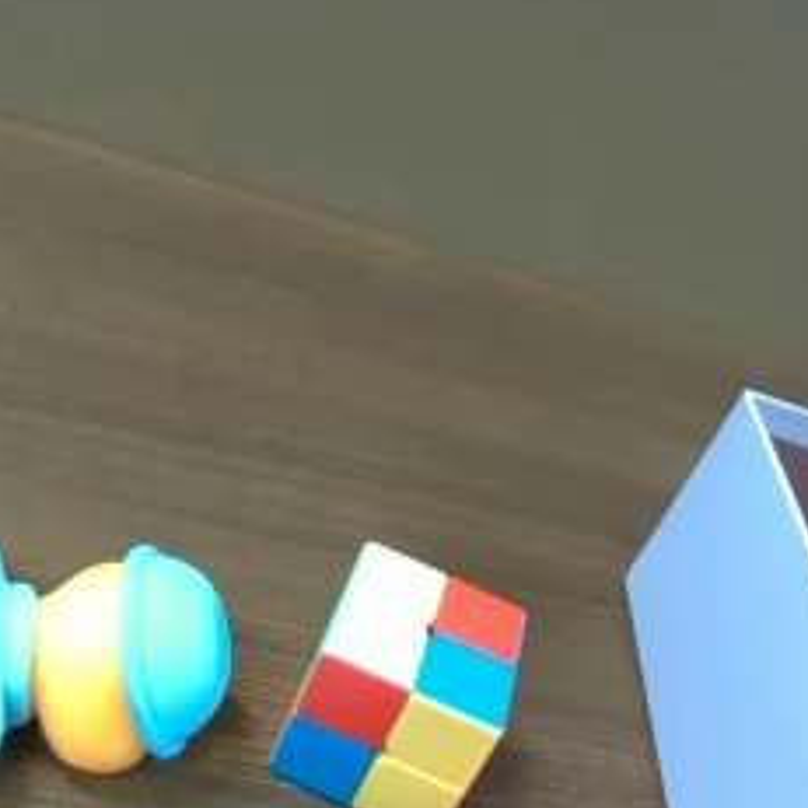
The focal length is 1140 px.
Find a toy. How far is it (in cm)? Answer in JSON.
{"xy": [400, 715], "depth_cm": 28.5}
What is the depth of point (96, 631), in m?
0.28
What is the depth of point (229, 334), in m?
0.49
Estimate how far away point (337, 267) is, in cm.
57.8
